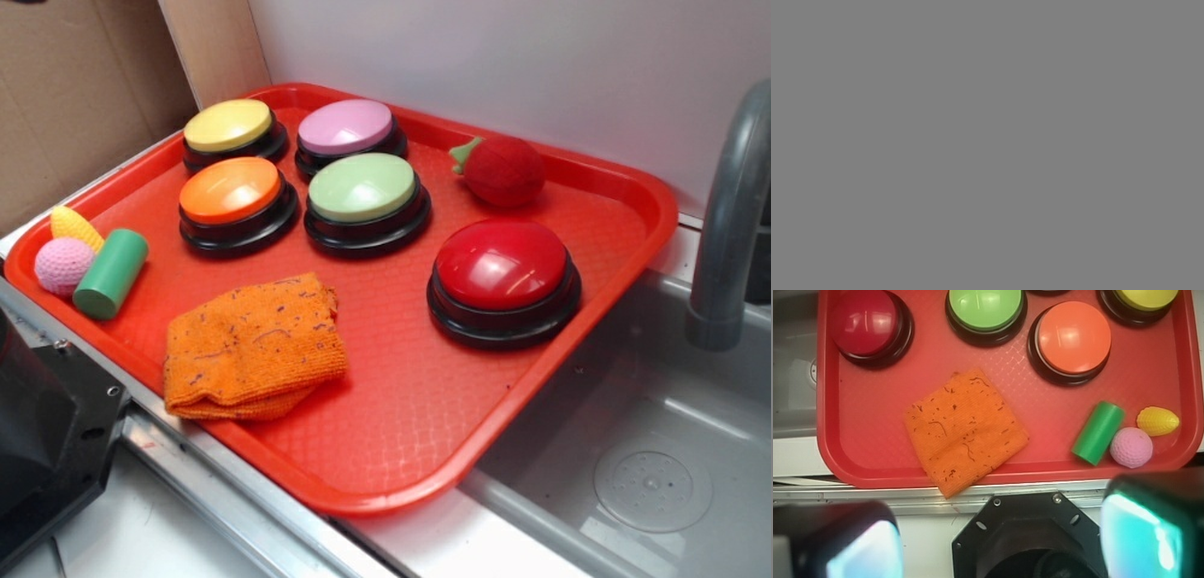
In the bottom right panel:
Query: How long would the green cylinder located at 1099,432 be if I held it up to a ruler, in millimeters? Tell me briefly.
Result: 62 mm, roughly.
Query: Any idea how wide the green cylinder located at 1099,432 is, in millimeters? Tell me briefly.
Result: 30 mm, roughly.
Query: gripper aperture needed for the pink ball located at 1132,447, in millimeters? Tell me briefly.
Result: I'd put it at 40 mm.
